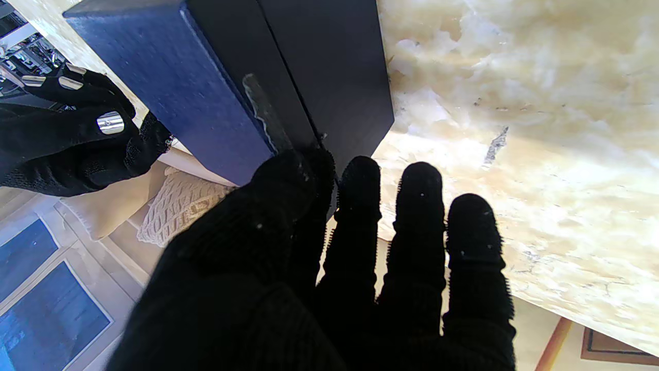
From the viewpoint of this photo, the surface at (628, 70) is 5 inches away.
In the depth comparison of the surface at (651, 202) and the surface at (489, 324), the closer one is the surface at (489, 324).
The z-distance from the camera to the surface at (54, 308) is 19 inches.
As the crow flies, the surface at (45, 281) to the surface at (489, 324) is 29 inches.
